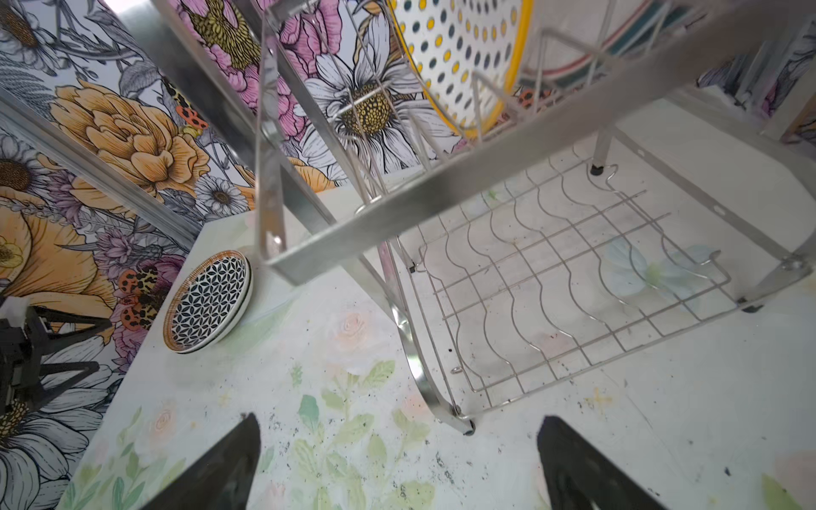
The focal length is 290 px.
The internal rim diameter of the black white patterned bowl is 193 millimetres.
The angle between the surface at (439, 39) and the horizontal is 46°.
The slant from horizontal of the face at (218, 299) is 1°.
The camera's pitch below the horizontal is 50°.
